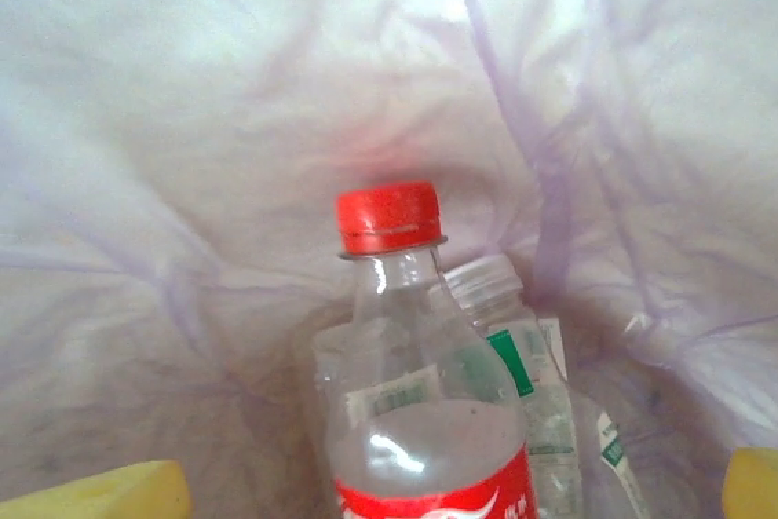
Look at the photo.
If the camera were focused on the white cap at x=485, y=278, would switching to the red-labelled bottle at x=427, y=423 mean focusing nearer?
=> yes
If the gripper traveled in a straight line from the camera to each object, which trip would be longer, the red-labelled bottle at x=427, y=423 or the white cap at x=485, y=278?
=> the white cap
